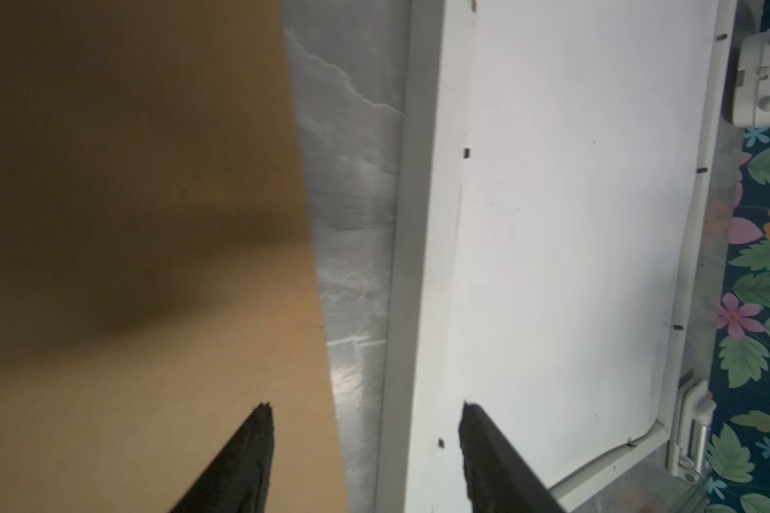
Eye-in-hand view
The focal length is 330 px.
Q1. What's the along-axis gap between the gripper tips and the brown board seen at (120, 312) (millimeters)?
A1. To be level with the brown board seen at (120, 312), the gripper must still advance 29 millimeters.

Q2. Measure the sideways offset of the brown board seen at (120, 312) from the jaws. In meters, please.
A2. Laterally, the brown board seen at (120, 312) lies away from the gripper tips by 0.085 meters left.

